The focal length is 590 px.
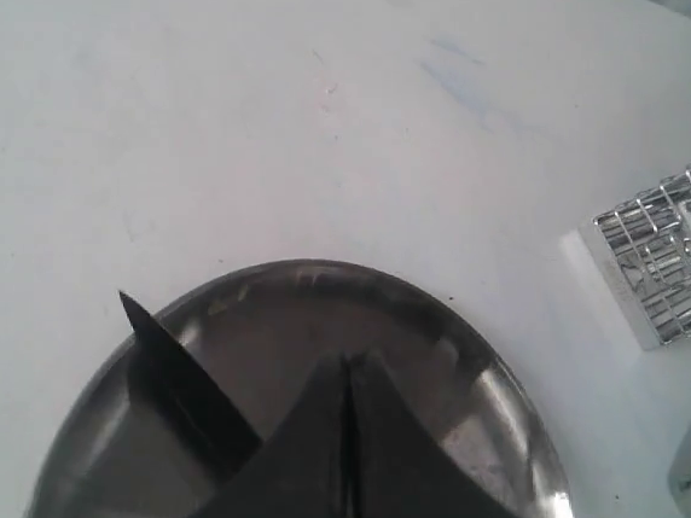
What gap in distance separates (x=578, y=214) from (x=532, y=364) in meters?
0.153

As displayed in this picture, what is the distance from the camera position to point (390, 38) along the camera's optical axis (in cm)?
44.4

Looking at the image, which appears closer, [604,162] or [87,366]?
[87,366]

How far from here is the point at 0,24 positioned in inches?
11.31

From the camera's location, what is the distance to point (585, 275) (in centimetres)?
44.0

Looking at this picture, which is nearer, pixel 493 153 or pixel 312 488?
pixel 312 488

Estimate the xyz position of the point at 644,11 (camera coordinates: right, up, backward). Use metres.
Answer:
(0.370, 0.307, -0.735)

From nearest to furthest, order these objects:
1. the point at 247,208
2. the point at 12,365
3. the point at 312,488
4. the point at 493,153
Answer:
the point at 312,488 < the point at 12,365 < the point at 247,208 < the point at 493,153

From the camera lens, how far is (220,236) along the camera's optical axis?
11.77 inches

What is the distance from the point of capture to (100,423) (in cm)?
23.9

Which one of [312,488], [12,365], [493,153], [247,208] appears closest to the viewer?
[312,488]

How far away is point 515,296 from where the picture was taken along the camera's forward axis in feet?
1.285

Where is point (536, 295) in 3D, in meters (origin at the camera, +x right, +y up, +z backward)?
(0.129, -0.024, -0.403)

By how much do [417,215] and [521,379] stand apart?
117 mm

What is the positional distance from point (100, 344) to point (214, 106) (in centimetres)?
14.9

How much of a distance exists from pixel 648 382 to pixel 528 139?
20.0 centimetres

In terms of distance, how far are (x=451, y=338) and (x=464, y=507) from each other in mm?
280

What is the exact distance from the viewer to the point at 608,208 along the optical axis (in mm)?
493

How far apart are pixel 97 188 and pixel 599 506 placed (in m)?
0.324

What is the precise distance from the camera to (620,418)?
0.393 m

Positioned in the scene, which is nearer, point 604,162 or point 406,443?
point 406,443

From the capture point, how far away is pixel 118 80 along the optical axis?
308 mm

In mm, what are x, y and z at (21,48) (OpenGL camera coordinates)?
(-158, 102, -288)
